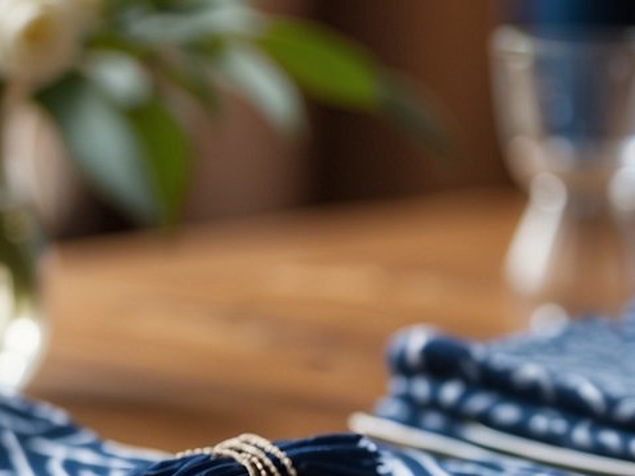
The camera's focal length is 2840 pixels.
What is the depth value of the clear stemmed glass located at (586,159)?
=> 1112 mm
